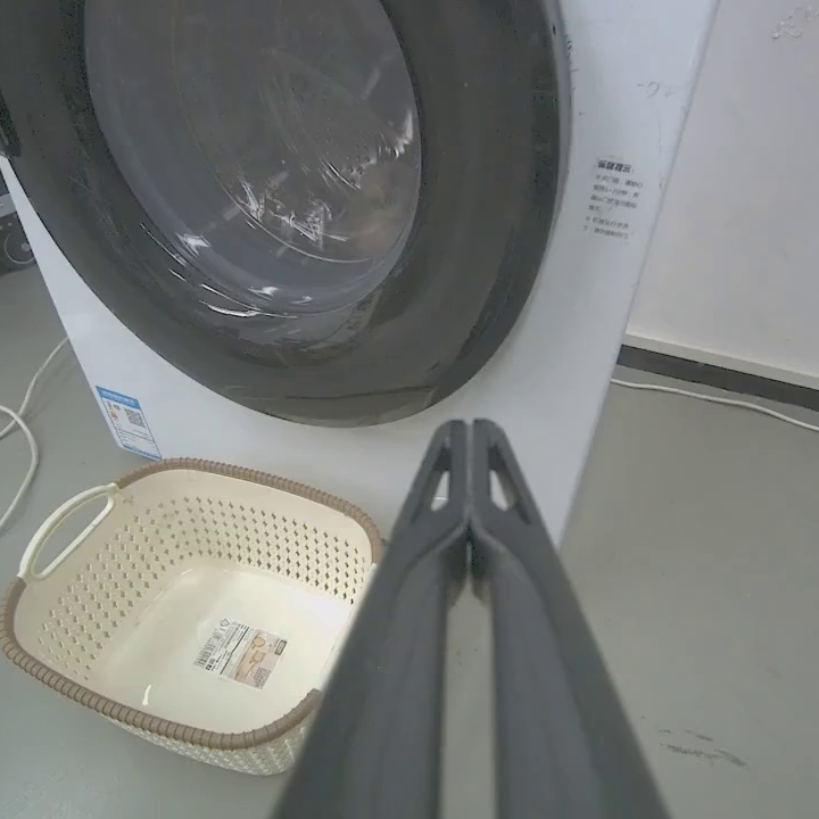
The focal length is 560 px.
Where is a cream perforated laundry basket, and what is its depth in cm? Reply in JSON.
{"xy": [178, 623], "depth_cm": 60.1}
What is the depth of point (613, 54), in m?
0.305
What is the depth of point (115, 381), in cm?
66.9
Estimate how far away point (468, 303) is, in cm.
37.7
